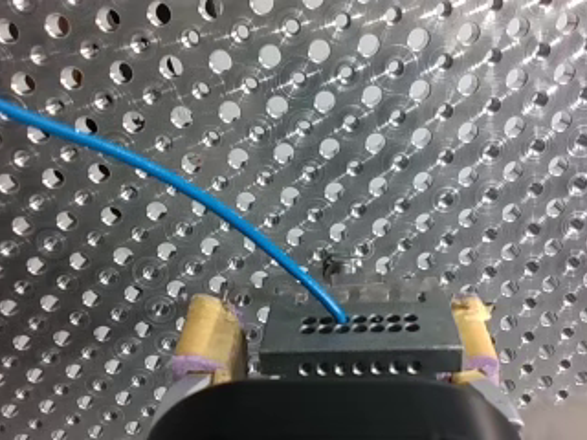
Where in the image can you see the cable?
(167, 178)

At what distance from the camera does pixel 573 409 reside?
318mm

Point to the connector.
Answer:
[354,352]

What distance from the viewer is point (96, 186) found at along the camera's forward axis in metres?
0.265

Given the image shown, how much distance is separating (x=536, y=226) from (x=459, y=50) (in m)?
0.097

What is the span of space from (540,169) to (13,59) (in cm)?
24.0

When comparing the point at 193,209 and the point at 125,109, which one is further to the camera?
the point at 193,209

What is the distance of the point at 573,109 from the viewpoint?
0.818ft

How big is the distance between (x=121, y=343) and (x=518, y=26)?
0.813 feet

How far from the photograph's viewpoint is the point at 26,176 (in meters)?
0.263

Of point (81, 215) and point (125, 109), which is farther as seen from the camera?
point (81, 215)

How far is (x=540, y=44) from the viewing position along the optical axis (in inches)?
9.41

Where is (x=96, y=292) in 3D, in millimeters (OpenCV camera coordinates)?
(-100, 37, 287)

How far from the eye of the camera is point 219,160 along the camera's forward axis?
260 mm

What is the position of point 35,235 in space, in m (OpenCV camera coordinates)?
(-0.123, 0.008, 0.275)

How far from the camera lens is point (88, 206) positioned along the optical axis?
0.883 ft

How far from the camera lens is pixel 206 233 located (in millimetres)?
276

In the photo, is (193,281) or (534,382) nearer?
(193,281)

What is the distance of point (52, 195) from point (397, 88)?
0.167 meters

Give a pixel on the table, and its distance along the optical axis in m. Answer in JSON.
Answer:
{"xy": [532, 138], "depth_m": 0.255}
